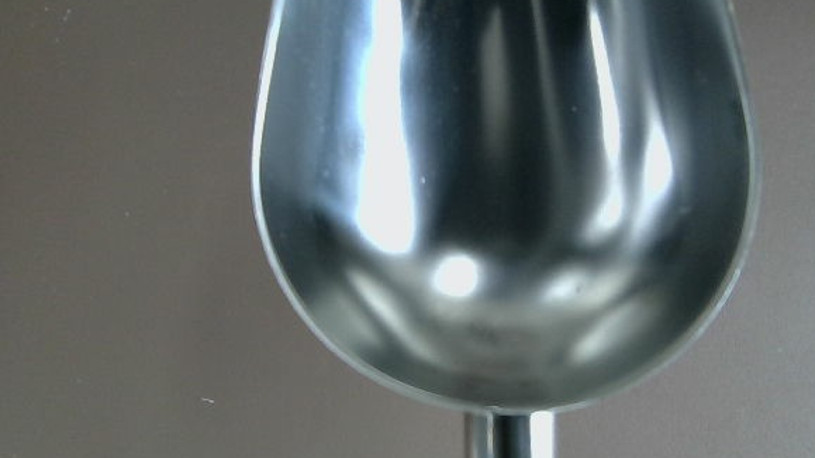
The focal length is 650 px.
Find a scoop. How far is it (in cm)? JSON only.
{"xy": [504, 166], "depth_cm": 13.4}
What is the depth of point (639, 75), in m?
0.141
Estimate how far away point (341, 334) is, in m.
0.130
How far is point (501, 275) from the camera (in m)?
0.134
